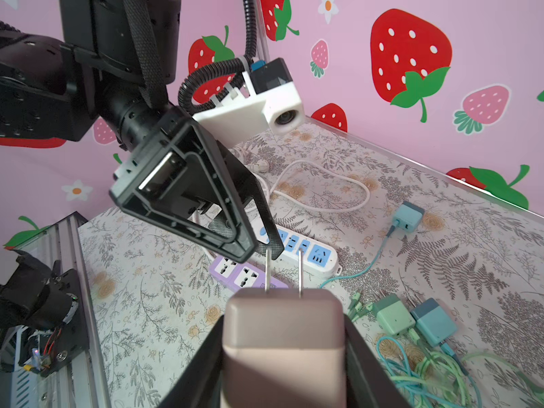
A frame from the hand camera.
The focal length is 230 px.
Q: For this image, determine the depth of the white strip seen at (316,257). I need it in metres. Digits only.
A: 0.408
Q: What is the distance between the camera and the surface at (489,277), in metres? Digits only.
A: 0.351
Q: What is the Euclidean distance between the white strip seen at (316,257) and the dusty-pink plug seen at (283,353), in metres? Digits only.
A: 0.346
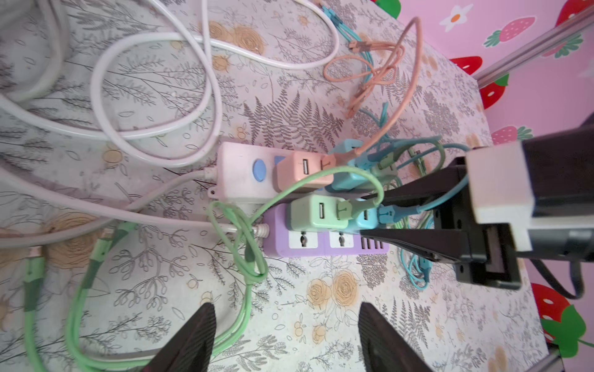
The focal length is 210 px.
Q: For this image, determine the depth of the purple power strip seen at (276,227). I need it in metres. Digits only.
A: 0.197
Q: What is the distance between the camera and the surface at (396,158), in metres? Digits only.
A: 0.201
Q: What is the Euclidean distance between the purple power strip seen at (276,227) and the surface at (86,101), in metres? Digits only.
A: 0.190
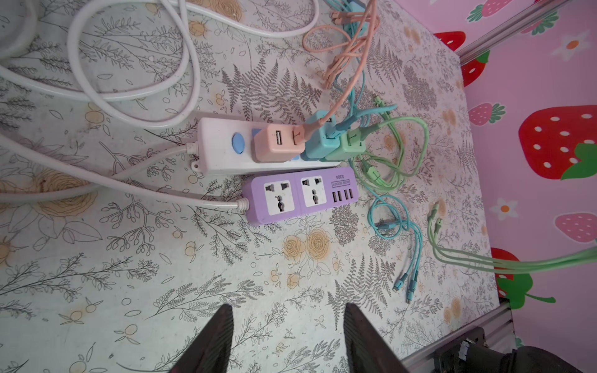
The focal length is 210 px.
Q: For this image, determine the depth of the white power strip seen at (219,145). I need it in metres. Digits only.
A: 0.210
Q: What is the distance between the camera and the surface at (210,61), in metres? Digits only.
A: 0.249
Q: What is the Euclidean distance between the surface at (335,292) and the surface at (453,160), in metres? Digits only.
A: 0.490
